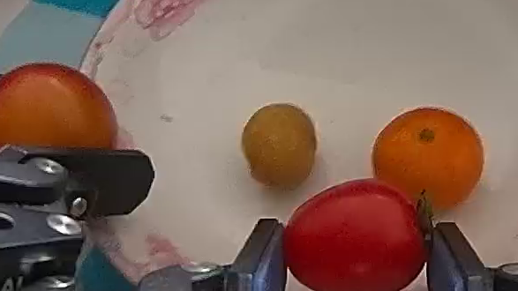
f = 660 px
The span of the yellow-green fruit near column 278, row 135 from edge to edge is 2.3 centimeters.
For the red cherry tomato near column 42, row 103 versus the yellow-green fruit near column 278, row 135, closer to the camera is the red cherry tomato.
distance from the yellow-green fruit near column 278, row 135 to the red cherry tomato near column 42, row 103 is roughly 7.2 centimeters
